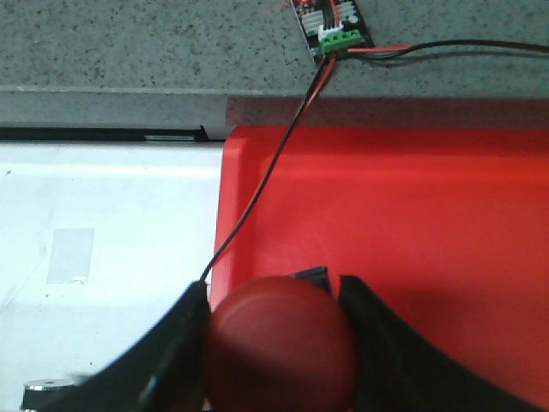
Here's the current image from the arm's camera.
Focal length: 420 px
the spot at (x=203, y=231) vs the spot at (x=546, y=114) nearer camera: spot at (x=546, y=114)
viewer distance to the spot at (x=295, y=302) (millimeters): 94
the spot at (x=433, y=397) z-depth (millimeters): 62
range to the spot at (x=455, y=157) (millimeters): 308
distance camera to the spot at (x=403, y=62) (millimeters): 238
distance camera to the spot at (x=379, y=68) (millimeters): 238
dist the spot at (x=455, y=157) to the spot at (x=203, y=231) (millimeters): 191
